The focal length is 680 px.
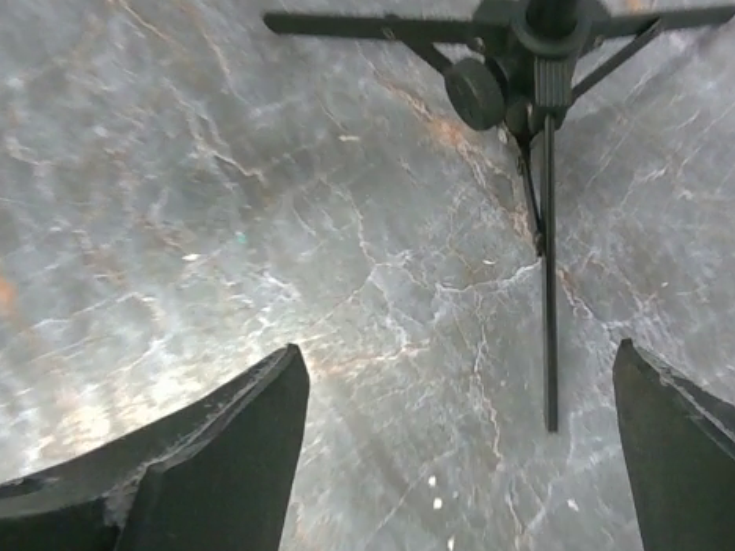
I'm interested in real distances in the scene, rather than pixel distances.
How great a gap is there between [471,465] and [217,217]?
0.416 ft

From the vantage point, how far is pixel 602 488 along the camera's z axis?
21.8 centimetres

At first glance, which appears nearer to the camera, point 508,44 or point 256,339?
point 508,44

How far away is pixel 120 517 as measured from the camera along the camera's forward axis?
7.3cm

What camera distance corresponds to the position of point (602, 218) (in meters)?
0.24

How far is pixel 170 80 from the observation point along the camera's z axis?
0.28 metres

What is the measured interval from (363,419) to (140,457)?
0.489 feet

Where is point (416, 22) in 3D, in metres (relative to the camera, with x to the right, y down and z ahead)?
(0.017, -0.082, 0.222)

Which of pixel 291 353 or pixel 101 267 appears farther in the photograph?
pixel 101 267

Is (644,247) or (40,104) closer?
(644,247)

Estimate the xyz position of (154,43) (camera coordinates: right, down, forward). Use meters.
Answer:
(-0.081, -0.091, 0.280)

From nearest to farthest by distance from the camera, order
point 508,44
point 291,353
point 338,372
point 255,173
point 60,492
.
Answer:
point 60,492, point 291,353, point 508,44, point 338,372, point 255,173

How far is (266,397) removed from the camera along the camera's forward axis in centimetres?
11.9

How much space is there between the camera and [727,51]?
261mm

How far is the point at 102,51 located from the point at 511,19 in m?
0.17

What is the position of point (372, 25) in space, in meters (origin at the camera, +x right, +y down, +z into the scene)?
(0.003, -0.088, 0.241)

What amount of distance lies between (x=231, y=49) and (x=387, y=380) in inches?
5.68

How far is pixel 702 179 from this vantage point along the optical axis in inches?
9.68

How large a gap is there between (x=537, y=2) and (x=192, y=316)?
0.15 metres

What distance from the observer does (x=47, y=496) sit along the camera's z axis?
72 millimetres

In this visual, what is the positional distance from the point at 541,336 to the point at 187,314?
0.12 meters

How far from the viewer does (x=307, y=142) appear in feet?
0.86

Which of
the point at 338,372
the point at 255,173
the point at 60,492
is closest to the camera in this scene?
the point at 60,492
